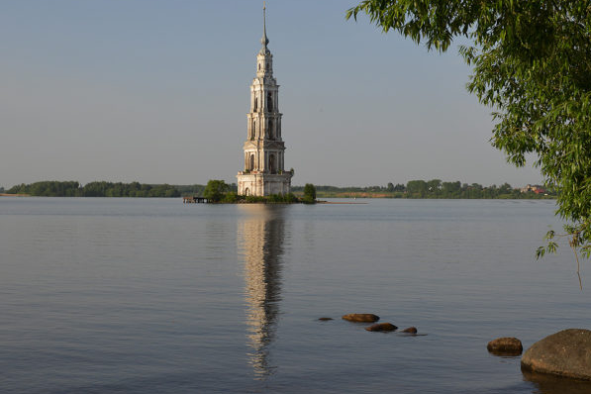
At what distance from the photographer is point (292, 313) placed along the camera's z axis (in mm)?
32409

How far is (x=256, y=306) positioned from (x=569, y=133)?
19.4 m

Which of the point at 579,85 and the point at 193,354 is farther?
the point at 193,354

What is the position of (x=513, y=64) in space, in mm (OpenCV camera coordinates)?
(6127, -3725, 20338)

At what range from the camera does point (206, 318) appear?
101ft

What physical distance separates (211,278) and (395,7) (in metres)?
31.2

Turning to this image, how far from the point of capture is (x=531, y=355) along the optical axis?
22.9m

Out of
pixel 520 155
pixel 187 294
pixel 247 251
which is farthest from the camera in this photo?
pixel 247 251

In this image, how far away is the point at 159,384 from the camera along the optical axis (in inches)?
806

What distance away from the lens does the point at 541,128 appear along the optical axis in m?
19.6

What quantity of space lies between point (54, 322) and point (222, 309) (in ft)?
24.7

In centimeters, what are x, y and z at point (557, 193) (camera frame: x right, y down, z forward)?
(736, -10, 2043)

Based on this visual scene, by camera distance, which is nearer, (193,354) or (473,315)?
(193,354)

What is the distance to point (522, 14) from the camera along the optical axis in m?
16.1

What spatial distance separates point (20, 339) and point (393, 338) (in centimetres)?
1381

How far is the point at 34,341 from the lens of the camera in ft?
84.3

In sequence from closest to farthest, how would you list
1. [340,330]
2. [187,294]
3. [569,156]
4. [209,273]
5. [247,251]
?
[569,156] → [340,330] → [187,294] → [209,273] → [247,251]

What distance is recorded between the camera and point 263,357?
78.0 ft

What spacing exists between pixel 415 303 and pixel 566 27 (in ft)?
66.7

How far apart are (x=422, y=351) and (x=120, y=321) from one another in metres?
12.6

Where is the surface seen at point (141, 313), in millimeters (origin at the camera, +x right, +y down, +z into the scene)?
(-6899, 5192, 31972)

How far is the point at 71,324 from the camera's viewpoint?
29106 millimetres

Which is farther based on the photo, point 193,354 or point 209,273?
point 209,273
